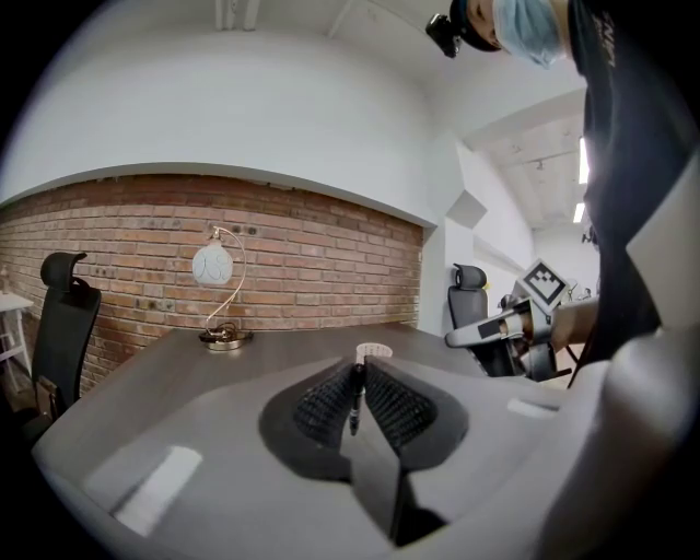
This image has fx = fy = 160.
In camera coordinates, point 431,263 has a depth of 1.058 metres.
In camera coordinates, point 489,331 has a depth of 0.182 metres.
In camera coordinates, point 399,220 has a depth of 1.026 metres.
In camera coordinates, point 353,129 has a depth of 0.714 metres.
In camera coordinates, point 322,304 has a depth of 0.805 metres.
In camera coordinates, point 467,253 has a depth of 1.079 metres.
